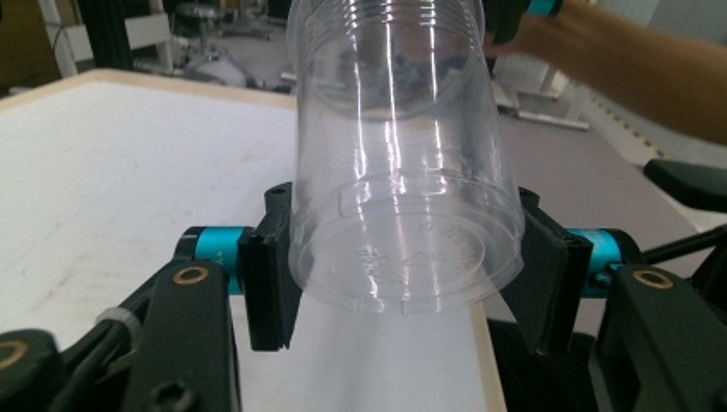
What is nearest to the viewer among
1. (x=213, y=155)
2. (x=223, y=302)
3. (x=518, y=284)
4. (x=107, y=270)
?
(x=223, y=302)

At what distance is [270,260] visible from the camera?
8.1cm

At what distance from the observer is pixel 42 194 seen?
0.982 feet

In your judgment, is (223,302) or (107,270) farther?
(107,270)

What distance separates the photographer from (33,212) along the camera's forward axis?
28.1 cm

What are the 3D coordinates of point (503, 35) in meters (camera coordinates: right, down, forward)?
(0.055, -0.067, 0.146)

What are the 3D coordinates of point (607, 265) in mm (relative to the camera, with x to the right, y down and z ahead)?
(55, 13, 83)

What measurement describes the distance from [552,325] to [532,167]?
198.4cm

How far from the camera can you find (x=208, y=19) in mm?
2529

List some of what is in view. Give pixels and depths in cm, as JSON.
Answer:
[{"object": "cup", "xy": [403, 172], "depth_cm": 8.1}]

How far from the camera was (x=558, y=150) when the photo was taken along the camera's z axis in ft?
7.023

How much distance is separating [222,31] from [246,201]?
3.787m

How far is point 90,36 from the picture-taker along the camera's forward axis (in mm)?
1119

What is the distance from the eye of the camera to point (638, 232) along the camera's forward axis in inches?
58.48

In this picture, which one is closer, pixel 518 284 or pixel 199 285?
pixel 199 285

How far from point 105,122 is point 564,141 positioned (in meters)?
2.445

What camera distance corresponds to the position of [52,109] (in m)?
0.433

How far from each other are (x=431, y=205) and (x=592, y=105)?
3.404 meters
